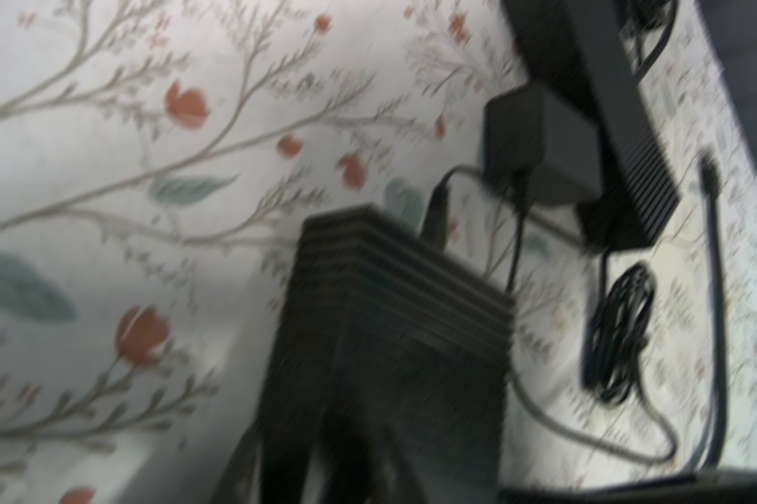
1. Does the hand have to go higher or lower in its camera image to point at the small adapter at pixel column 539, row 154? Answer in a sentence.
I'd say up.
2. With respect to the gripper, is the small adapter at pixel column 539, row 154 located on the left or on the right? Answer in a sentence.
That's right.
